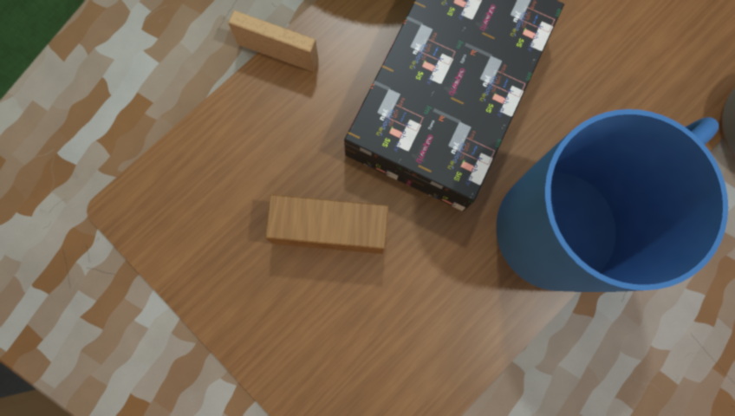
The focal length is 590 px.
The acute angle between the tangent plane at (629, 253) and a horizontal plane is 88 deg.
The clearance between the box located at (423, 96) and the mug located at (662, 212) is 0.020m.
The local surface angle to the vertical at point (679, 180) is 1 deg.
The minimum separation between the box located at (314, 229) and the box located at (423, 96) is 0.025m.
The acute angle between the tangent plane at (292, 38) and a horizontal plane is 1 deg.
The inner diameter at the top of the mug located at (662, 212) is 0.087m.
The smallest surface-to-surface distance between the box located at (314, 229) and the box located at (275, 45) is 0.099m.
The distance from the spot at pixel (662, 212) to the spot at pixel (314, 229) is 0.212m.
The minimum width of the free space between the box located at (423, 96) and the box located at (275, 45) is 0.048m.
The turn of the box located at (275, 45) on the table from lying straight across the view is 20 deg.
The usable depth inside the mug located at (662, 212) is 0.116m.
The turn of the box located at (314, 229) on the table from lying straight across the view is 5 deg.
